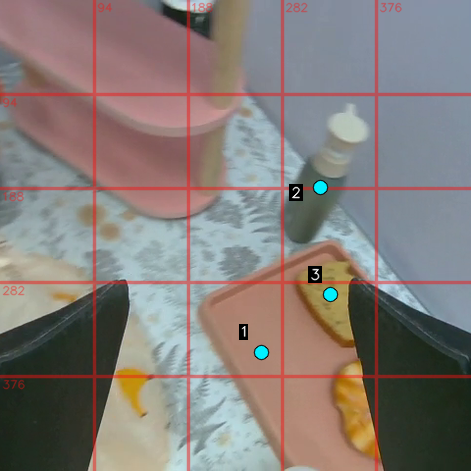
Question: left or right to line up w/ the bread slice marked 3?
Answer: Right, I think.

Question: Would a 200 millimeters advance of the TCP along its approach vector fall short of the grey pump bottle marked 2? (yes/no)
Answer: Yes

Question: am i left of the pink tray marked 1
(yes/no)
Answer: Yes

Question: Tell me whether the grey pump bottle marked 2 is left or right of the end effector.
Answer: I'd say right.

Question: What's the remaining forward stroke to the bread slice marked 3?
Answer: Around 195 millimeters forward.

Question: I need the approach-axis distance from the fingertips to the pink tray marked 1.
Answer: That'd be 123 millimeters.

